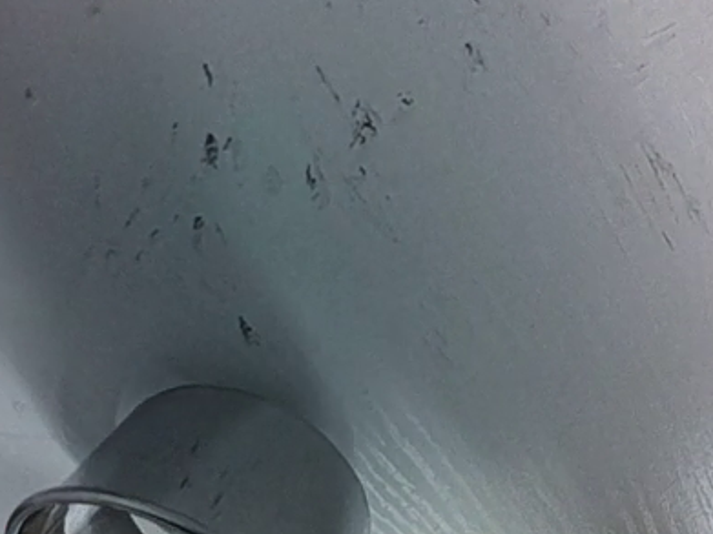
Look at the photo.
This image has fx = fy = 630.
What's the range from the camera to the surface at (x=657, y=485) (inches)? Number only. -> 4.8
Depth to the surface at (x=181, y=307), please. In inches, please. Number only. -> 4.4
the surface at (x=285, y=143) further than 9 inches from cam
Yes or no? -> no
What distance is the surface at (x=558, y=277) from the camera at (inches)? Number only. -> 4.2
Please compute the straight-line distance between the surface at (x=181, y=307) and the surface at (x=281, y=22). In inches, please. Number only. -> 2.1
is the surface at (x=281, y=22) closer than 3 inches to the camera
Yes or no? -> no
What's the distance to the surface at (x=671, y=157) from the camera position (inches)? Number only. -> 3.9
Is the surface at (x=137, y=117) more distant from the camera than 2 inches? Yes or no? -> yes
